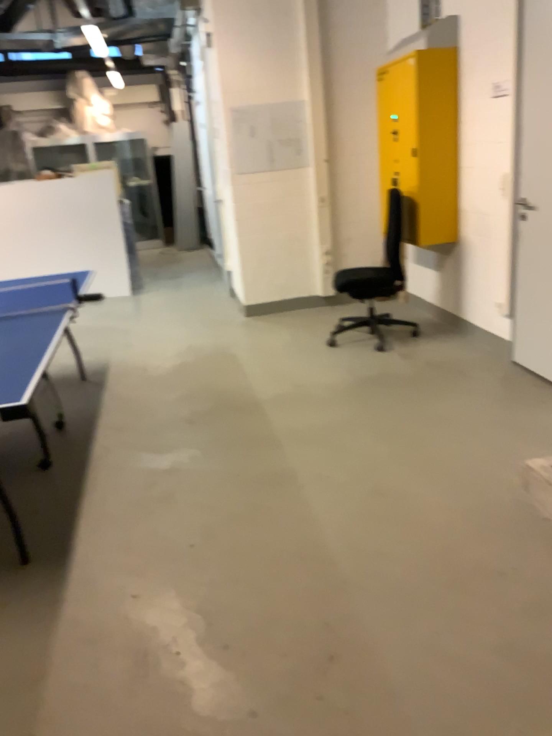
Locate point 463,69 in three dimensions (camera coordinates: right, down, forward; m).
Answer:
(1.26, -1.95, 4.13)

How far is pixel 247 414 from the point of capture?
3613 millimetres

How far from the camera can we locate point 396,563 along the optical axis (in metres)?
2.21

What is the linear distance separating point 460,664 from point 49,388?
113 inches

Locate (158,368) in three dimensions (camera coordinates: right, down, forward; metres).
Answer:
(-0.85, 0.06, 4.51)

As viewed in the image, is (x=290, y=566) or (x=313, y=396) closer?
(x=290, y=566)

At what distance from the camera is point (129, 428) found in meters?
3.55

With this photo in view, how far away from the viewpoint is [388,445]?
3.09m

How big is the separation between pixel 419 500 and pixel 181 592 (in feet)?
3.45

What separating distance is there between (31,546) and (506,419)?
2.37m

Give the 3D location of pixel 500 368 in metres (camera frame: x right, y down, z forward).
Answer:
(1.43, 0.05, 3.92)

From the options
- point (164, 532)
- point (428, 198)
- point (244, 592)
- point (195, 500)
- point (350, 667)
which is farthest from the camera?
point (428, 198)

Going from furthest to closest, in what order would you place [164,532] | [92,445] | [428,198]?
[428,198] → [92,445] → [164,532]

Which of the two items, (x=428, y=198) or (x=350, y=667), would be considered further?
(x=428, y=198)

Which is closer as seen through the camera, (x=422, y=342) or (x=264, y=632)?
(x=264, y=632)

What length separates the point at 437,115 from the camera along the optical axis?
13.9ft

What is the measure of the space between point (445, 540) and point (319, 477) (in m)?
0.70

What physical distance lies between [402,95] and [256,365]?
84.8 inches

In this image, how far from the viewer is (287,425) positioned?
11.2 ft

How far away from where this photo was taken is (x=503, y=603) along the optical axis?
6.48ft

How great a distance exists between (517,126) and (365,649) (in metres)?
3.02

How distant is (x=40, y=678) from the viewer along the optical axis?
1.86 meters

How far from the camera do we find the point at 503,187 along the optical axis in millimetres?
3809
